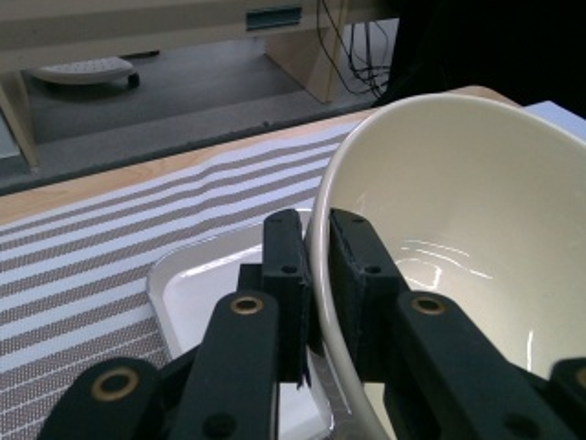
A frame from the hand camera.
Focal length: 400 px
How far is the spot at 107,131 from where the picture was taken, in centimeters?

Maybe 145.3 cm.

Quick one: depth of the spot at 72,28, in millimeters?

About 1105 mm from the camera.

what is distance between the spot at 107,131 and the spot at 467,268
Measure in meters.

Close to 1.546 m.

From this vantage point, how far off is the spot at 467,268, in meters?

That's 0.158 m.

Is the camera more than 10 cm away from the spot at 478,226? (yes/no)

yes

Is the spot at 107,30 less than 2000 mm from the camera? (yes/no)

yes

